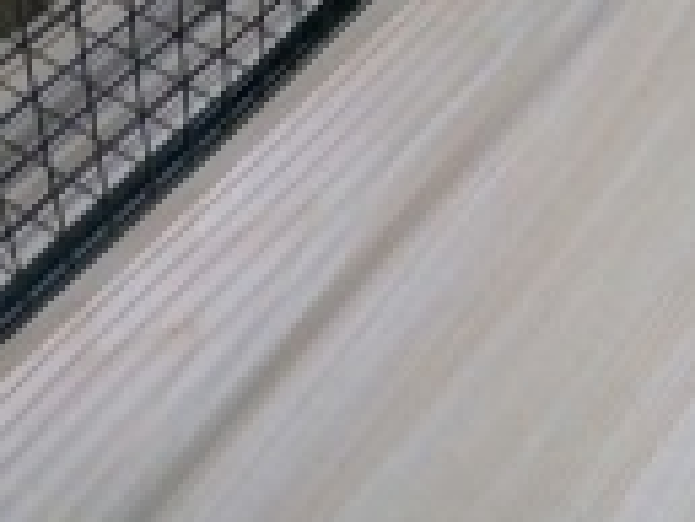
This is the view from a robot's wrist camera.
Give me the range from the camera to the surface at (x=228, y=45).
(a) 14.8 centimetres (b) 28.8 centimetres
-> b
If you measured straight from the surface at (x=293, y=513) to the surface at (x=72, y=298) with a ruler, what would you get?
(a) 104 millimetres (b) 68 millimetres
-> b
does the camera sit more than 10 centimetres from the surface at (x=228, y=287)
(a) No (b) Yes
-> b
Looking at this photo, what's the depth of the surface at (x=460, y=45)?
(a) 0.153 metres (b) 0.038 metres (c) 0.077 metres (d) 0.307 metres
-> d
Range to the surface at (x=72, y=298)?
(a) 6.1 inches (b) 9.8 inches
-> b
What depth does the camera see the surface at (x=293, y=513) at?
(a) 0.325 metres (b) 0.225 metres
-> b
